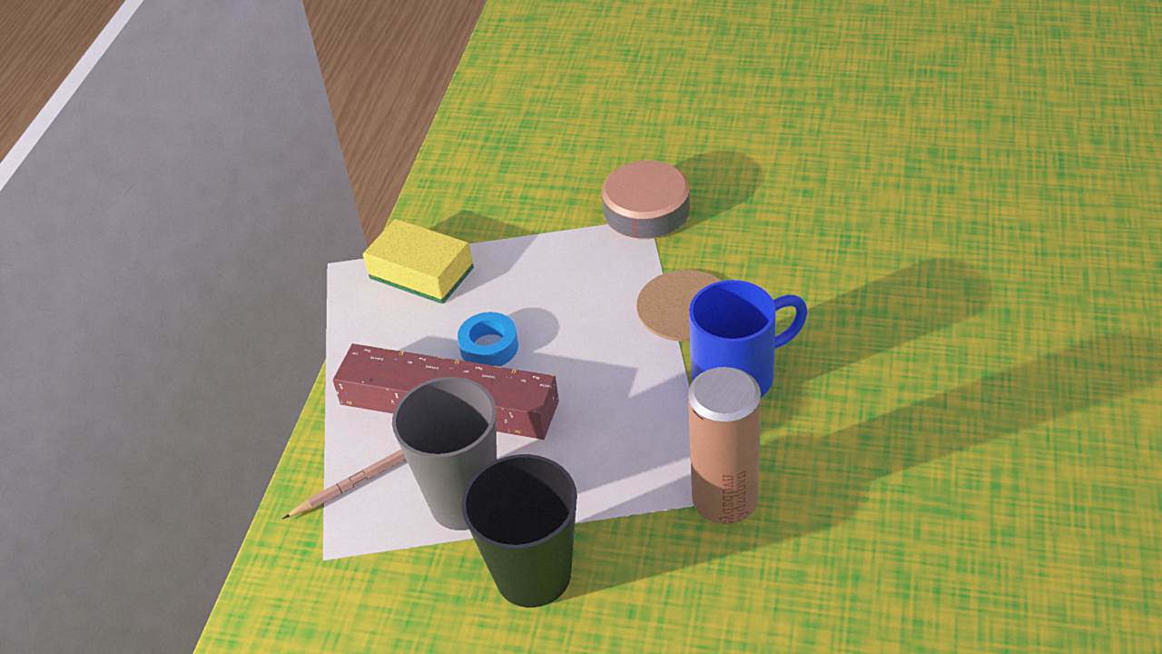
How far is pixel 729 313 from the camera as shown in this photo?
118.5cm

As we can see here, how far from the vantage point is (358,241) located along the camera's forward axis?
2160 mm

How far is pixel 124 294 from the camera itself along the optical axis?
4.896ft

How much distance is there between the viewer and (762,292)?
114.8cm

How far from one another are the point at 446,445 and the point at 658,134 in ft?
1.57

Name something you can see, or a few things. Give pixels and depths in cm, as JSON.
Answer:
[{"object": "can", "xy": [645, 200], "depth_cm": 130.8}]

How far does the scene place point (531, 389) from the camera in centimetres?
115.3

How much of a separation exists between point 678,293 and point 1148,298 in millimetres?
418

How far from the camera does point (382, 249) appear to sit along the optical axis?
1.29 meters

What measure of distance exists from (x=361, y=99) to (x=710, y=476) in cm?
189.3

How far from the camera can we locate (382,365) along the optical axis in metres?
1.19

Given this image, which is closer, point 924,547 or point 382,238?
point 924,547

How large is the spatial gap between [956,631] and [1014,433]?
0.20 m

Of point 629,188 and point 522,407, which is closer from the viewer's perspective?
point 522,407

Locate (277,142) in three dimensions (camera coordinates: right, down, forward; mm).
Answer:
(-408, -248, 1835)

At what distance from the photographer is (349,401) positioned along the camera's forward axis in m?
1.20

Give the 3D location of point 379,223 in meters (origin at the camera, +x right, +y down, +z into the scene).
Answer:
(-0.368, -0.188, 2.491)

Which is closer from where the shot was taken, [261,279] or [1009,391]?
[1009,391]
